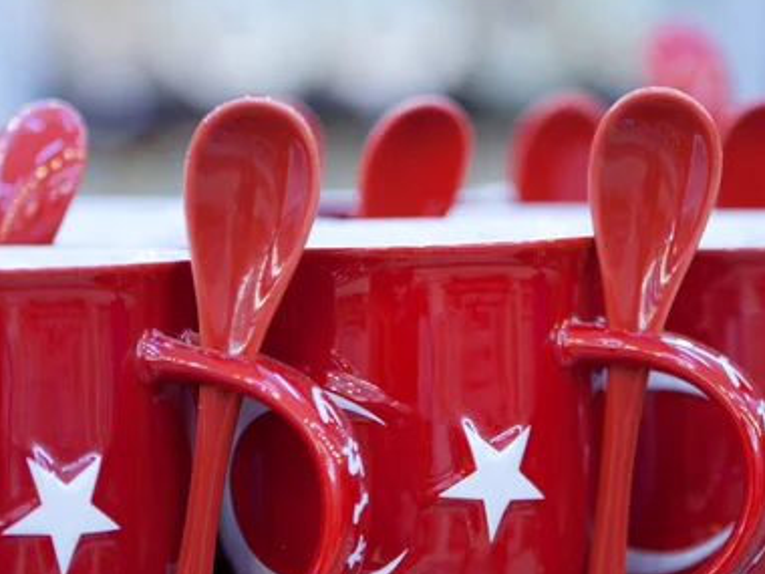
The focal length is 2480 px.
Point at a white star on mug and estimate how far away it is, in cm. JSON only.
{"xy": [63, 510], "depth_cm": 47.3}
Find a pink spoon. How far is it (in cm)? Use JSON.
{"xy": [641, 299], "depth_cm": 50.4}
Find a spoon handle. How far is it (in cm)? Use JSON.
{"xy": [610, 540], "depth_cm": 51.2}
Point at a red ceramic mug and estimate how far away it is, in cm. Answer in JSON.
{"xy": [457, 468], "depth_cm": 49.5}
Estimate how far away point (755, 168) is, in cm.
61.0
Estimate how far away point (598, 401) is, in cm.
52.0
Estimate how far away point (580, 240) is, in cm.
50.7
